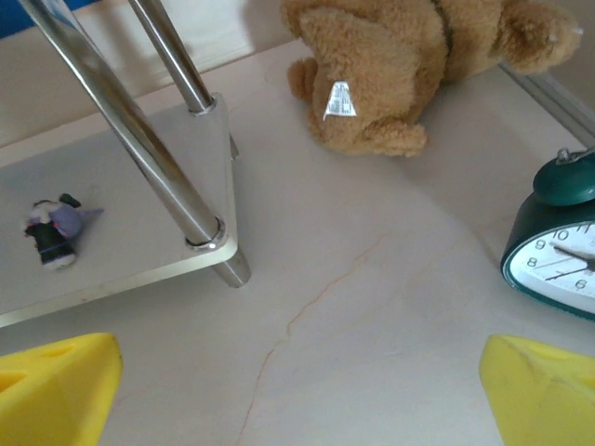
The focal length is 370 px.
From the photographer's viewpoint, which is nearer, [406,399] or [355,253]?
[406,399]

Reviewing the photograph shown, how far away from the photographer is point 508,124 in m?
0.330

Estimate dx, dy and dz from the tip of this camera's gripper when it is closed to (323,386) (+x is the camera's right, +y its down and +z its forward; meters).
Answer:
(0.017, 0.075, 0.148)

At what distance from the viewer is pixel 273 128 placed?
1.356ft

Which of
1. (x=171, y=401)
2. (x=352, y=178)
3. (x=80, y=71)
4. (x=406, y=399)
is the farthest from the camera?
(x=352, y=178)

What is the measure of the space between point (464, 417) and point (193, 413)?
17.6 centimetres

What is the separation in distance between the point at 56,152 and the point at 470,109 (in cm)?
42.8

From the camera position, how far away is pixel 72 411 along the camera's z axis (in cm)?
7.7

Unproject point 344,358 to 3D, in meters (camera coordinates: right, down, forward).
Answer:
(0.033, 0.092, 0.249)

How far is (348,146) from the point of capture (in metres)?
0.327

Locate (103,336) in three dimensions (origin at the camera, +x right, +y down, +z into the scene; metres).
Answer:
(-0.047, 0.028, 0.088)

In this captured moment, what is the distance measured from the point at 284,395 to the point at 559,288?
0.603 feet

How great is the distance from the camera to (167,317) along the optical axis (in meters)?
0.305

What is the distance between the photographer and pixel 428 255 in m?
0.276

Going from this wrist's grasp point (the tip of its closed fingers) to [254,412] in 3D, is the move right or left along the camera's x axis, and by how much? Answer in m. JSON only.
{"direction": "left", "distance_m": 0.029}

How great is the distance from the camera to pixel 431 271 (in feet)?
0.879

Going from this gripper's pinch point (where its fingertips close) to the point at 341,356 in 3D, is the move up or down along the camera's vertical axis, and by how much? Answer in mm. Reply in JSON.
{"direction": "down", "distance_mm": 58}

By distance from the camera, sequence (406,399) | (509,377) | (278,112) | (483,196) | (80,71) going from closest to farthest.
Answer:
(509,377), (80,71), (406,399), (483,196), (278,112)

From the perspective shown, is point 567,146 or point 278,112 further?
point 278,112

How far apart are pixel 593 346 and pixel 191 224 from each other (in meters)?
0.255

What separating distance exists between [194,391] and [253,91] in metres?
0.357

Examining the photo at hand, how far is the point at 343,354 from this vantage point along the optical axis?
25.0 cm

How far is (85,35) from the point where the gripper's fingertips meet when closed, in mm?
163

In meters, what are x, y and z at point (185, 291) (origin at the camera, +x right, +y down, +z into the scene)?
(-0.095, 0.059, 0.316)

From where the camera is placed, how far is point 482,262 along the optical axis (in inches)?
10.32

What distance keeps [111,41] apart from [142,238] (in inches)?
14.29

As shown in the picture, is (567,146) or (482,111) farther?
(482,111)
